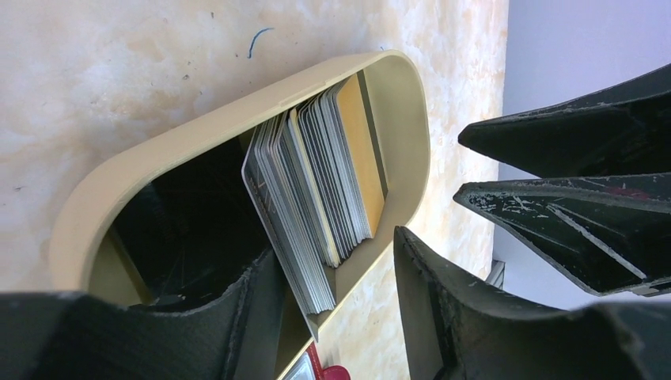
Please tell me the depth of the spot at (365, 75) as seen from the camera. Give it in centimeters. About 19.0 cm.
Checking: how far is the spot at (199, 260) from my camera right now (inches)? About 5.3 in.
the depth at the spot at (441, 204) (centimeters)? About 36.0 cm.
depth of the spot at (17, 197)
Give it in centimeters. About 10.2 cm.
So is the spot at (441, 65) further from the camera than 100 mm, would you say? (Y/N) Y.
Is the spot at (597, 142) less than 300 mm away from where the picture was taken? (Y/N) Y.
